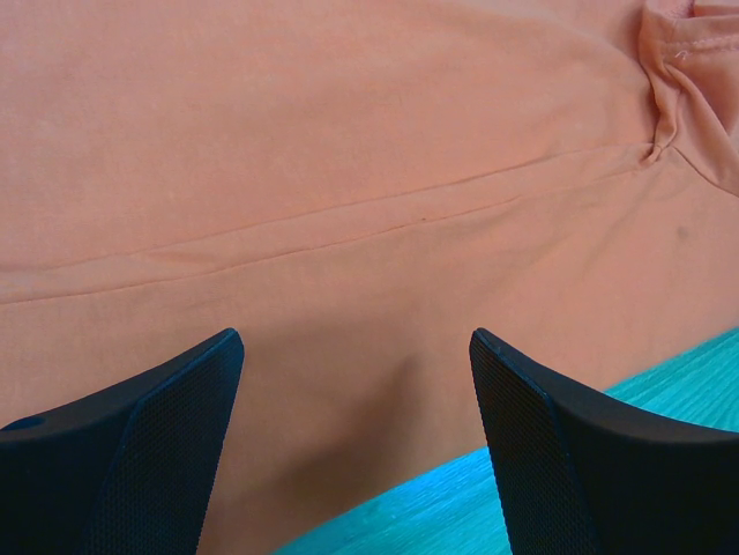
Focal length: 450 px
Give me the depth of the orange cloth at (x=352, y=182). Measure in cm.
19.0 centimeters
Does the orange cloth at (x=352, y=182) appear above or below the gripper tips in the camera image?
above
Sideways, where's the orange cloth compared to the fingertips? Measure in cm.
0.2 centimeters to the left
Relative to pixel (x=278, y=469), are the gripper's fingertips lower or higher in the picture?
higher
